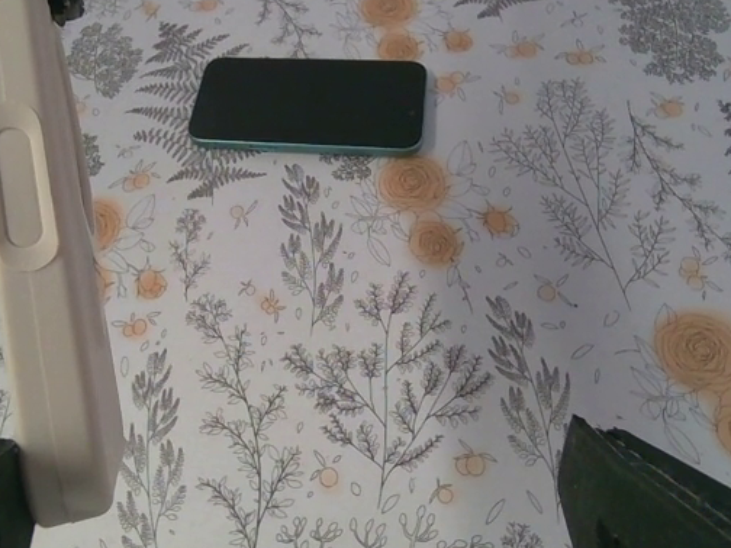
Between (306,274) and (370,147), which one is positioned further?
(370,147)

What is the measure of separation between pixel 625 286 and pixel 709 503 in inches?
11.29

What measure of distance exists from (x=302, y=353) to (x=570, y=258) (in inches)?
6.06

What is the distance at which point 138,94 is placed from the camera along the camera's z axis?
40.3 cm

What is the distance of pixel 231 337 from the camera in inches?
13.09

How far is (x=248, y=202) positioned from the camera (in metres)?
0.367

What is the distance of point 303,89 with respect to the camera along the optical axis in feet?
1.287

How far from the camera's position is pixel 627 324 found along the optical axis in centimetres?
33.5

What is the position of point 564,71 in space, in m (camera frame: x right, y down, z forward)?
(0.125, -0.129, 0.405)

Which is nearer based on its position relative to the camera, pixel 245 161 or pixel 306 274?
pixel 306 274

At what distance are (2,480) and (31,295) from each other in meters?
0.026

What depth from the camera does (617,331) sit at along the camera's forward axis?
334 millimetres

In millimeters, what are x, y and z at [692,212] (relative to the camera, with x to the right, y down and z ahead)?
(179, -35, 363)

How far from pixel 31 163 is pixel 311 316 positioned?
251 mm

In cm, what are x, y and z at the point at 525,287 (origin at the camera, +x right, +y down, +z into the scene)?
(8.4, 0.7, 34.4)

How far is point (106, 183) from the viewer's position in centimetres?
37.4

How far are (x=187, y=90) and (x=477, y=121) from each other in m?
0.191

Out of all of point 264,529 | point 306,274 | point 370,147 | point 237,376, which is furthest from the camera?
point 370,147

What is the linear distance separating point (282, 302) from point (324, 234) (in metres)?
0.048

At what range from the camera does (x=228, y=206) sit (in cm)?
36.6

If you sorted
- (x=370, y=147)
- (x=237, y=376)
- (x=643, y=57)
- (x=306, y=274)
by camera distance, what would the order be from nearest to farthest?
1. (x=237, y=376)
2. (x=306, y=274)
3. (x=370, y=147)
4. (x=643, y=57)

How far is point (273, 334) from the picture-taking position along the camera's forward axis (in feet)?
1.092

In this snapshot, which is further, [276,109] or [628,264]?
[276,109]
